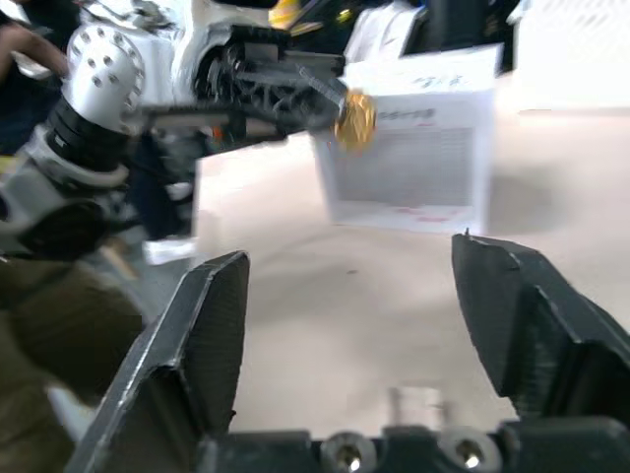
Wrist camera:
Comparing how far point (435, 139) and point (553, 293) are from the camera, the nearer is point (553, 293).
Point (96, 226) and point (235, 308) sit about 30.6 centimetres from each other.
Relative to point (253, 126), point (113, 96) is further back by 5.8 centimetres.
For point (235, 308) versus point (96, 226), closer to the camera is point (235, 308).
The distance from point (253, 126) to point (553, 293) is 17.2 centimetres.
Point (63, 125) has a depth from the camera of 27.7 centimetres.
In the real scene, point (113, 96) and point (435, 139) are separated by 24.9 centimetres, point to point.
